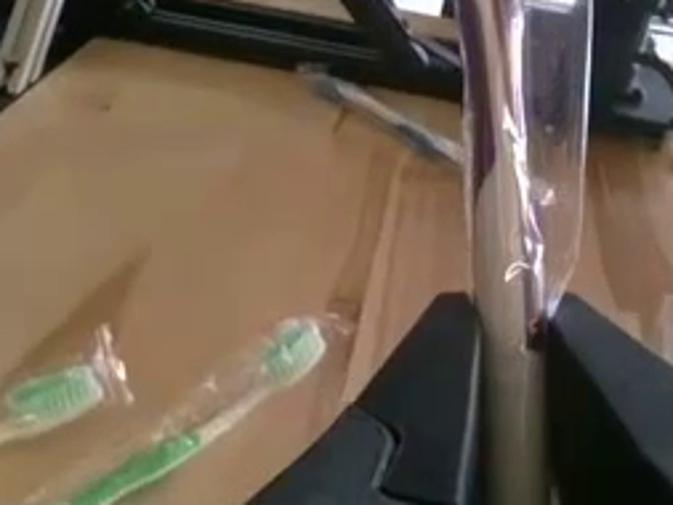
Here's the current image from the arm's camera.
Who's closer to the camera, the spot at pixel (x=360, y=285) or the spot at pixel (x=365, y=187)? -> spot at pixel (x=360, y=285)
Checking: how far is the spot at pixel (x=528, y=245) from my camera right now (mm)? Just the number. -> 94
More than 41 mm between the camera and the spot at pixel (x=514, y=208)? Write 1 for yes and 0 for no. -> 1
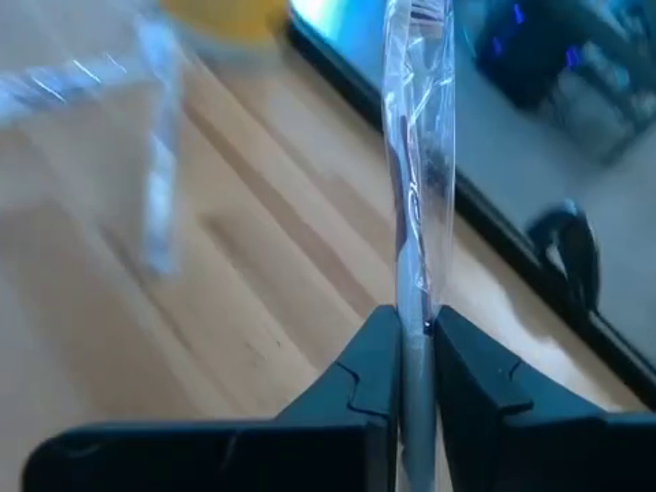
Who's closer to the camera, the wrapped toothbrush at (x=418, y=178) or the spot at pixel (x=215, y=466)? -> spot at pixel (x=215, y=466)
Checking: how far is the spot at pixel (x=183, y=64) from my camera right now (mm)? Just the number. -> 340
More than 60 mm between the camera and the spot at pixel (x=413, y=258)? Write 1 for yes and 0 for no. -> 1
